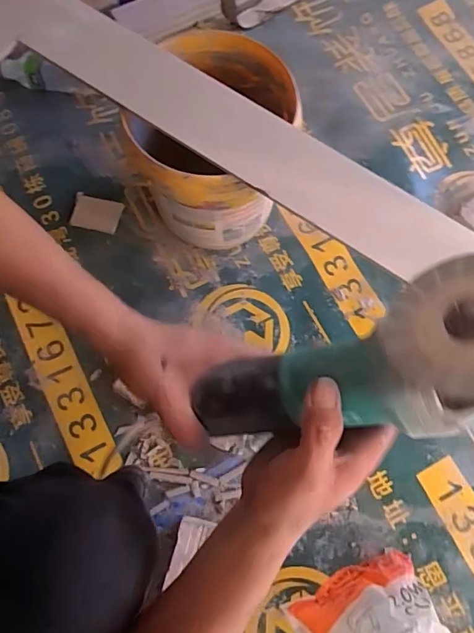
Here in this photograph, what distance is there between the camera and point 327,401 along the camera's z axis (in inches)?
11.79

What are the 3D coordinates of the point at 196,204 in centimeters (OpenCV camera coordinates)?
(-5.7, -15.8, 66.0)

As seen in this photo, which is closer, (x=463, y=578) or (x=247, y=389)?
(x=247, y=389)

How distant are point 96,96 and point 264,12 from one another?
0.39 m

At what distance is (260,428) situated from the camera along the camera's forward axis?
1.190 ft

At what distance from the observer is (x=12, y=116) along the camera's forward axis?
881mm

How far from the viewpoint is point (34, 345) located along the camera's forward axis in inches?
29.87

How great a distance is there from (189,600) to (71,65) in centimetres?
62.2

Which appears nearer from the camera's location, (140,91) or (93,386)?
(140,91)

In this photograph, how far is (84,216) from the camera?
82.5cm

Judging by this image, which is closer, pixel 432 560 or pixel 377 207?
pixel 377 207

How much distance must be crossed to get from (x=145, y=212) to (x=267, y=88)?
0.967 ft

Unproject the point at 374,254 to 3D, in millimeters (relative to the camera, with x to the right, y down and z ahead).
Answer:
(164, -74, 557)

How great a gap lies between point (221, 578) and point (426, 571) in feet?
1.58

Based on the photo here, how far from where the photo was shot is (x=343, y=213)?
0.56 meters

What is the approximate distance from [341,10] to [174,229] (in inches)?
23.96

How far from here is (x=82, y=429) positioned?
2.375 feet

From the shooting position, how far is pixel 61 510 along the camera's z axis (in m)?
0.35

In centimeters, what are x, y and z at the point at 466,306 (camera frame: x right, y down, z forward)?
(13.0, -0.6, 26.6)

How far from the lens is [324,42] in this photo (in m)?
0.95

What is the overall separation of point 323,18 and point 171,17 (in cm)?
31.0

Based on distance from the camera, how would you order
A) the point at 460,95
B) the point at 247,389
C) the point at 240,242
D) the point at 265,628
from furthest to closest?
1. the point at 460,95
2. the point at 240,242
3. the point at 265,628
4. the point at 247,389

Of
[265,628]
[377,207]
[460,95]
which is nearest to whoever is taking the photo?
[377,207]
